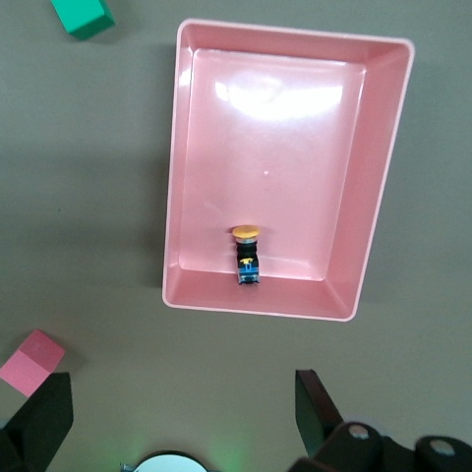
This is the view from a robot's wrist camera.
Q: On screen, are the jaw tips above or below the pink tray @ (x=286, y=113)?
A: Below
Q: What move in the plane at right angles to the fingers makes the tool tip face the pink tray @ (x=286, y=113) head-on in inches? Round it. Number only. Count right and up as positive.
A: (5, 7)
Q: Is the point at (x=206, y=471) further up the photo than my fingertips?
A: No
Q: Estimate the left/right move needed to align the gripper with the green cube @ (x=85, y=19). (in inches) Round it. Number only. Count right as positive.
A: -5
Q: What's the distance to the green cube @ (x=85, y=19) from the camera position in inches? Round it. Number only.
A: 17
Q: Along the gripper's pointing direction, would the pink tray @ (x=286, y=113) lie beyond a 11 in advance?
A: Yes
